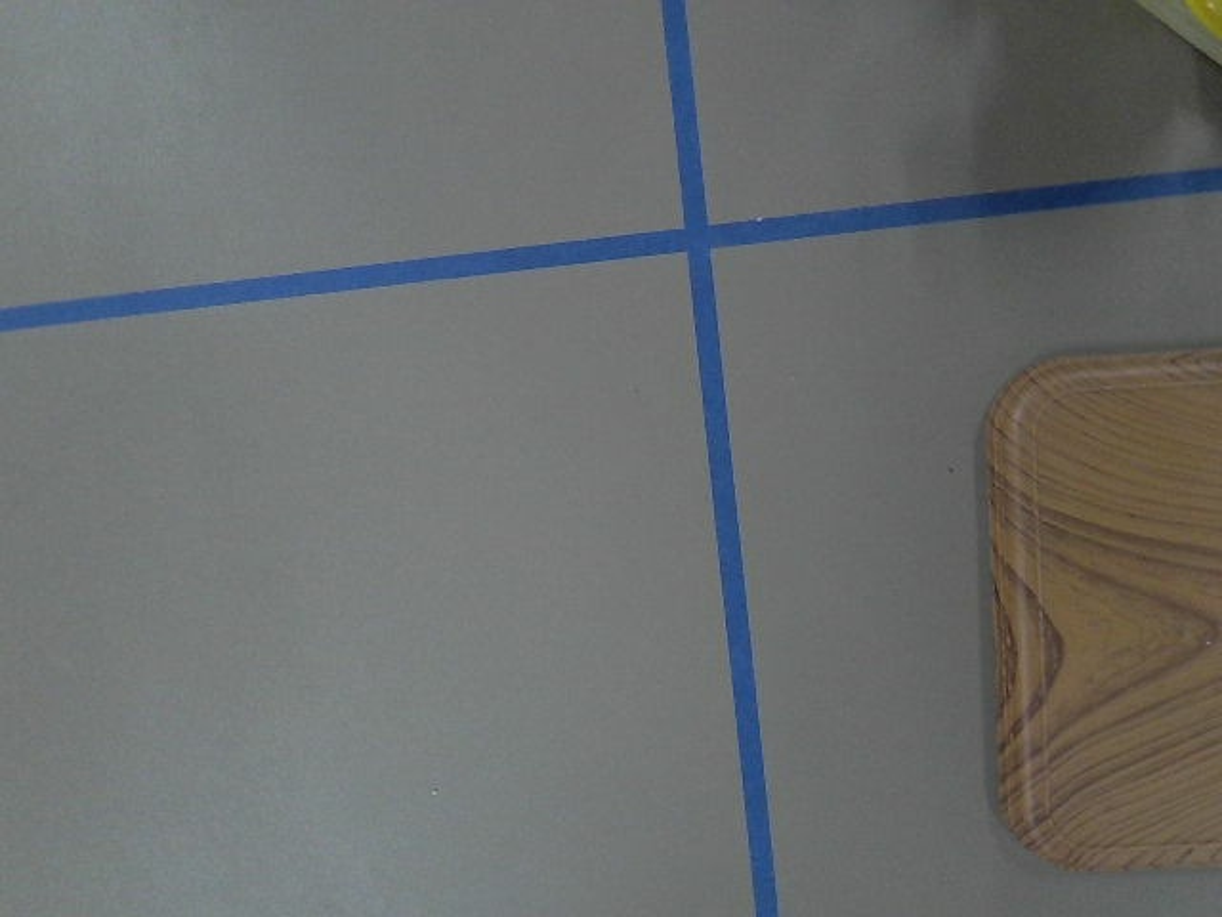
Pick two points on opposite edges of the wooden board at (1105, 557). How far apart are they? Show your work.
Real size ≈ 22.0 cm
Opposite edges: (1105, 358), (1105, 868)
Size in pixels = 868 − 358 = 510 px
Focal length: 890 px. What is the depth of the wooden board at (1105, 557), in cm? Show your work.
Depth = focal length × real size ÷ size in pixels = 890 × 22.0 ÷ 510 = 38.4 cm
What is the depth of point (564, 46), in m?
0.388
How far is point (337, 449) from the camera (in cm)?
40.3
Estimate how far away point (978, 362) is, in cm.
38.4
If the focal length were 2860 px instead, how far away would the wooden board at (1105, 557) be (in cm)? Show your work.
Depth = focal length × real size ÷ size in pixels = 2860 × 22.0 ÷ 510 = 123.4 cm
